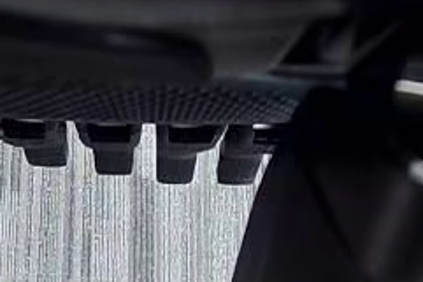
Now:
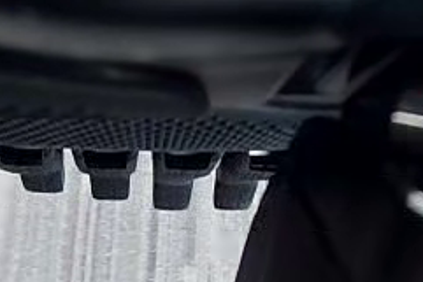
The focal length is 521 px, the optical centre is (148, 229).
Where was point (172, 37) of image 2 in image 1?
moved
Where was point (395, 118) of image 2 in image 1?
moved
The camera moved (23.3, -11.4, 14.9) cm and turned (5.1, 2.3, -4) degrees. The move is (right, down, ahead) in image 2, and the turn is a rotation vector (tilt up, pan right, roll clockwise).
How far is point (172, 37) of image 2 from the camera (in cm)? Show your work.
Same point in image 1: it moved, so can't triangulate
Estimated depth ≈ 5.1 cm
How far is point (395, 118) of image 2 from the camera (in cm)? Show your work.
Same point in image 1: it moved, so can't triangulate
Estimated depth ≈ 5.0 cm
